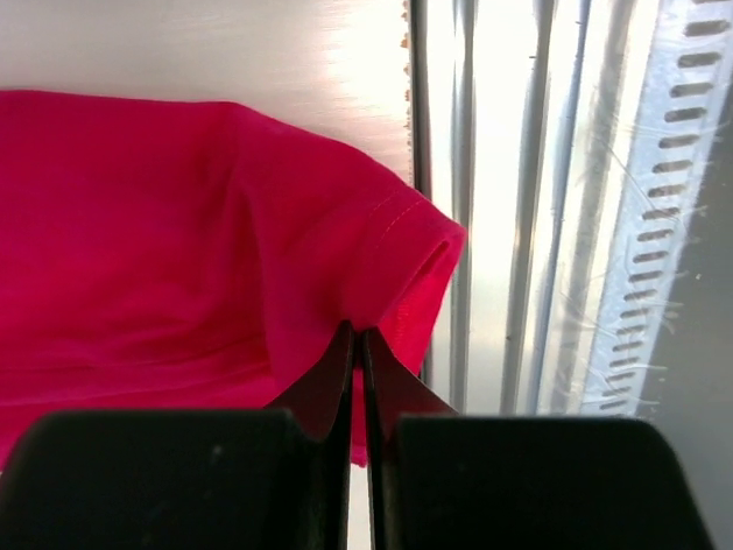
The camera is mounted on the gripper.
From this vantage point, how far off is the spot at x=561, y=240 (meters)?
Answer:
0.209
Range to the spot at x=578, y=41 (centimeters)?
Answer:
17.0
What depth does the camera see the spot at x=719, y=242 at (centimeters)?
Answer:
22.3
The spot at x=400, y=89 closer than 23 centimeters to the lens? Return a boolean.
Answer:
True
